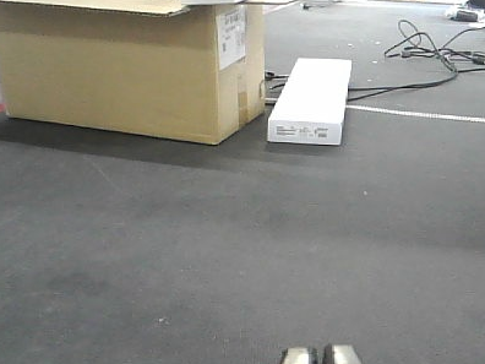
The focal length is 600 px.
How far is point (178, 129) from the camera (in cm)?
110.5
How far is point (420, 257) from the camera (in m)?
0.75
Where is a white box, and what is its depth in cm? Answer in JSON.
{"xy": [309, 113], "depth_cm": 113.8}
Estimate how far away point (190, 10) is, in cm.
99.9
